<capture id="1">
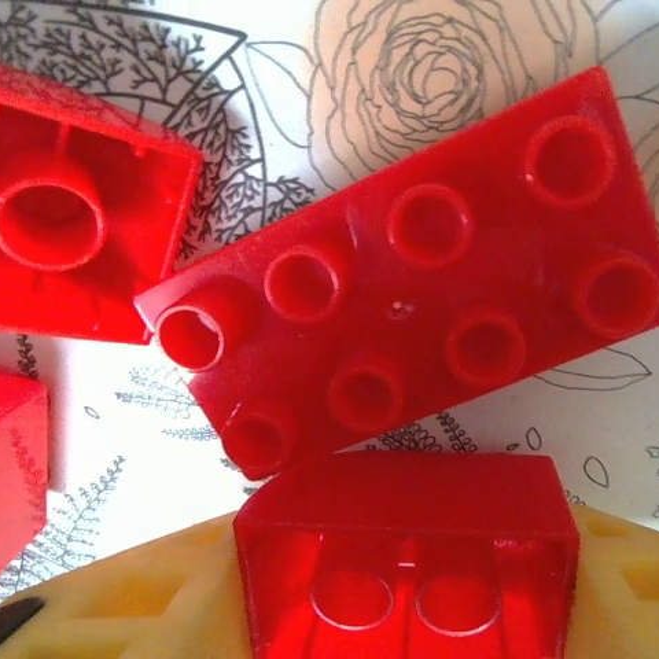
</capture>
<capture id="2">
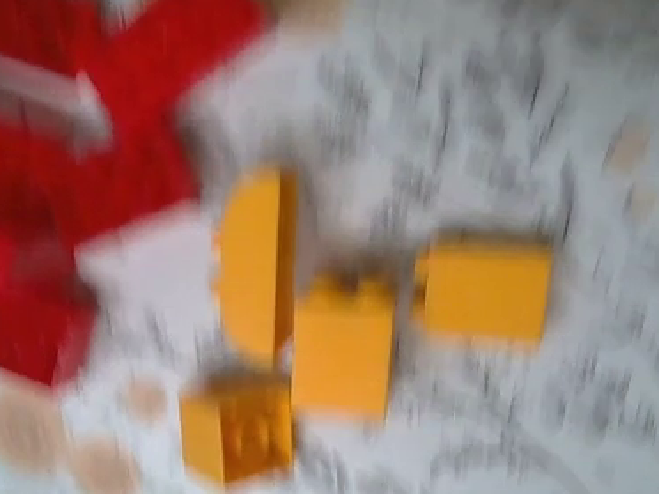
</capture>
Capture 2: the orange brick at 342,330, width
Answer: 3.2 cm.
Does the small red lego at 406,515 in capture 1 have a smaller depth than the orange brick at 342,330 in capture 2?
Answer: Yep.
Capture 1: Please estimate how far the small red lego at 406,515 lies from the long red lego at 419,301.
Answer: 3.2 cm.
